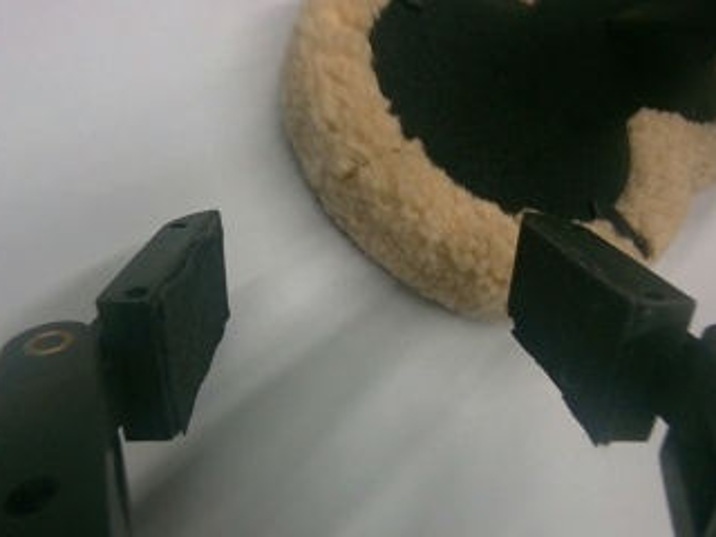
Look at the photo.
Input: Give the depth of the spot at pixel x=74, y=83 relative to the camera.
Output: It's about 12.5 cm away.
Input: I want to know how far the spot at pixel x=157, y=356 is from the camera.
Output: 7.0 cm, roughly.
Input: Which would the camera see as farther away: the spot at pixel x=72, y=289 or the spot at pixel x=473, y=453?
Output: I think the spot at pixel x=473, y=453.
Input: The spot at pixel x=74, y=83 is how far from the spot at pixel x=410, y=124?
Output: About 8.9 cm apart.
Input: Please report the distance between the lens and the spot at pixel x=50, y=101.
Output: 12.0 cm from the camera.
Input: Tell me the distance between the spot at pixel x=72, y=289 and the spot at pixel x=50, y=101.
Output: My estimate is 5.2 cm.
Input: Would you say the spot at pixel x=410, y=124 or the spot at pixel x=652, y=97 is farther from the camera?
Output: The spot at pixel x=652, y=97 is deeper.
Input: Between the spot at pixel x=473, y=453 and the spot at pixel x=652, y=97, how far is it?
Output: Just about 13.9 cm.
